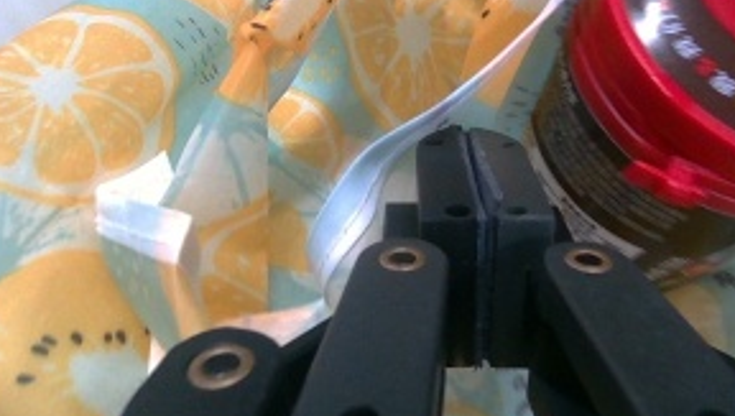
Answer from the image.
1. In this picture, how far from the camera is the spot at (644, 230)? Measure in centimetres.
10.1 cm
2. How far does the spot at (649, 205) lie from the point of view of this shot? Measure in centimetres.
9.3 cm
3. please estimate depth for the spot at (299, 358)
Measure in centimetres.
6.9 cm
4. What's the range from the camera to the spot at (720, 190)? Measure in centimetres.
8.2 cm
5. closer to camera: the spot at (542, 276) or the spot at (67, 185)?
the spot at (542, 276)
6. Given 6.5 cm, is the spot at (488, 197) nearer the camera than that?
no
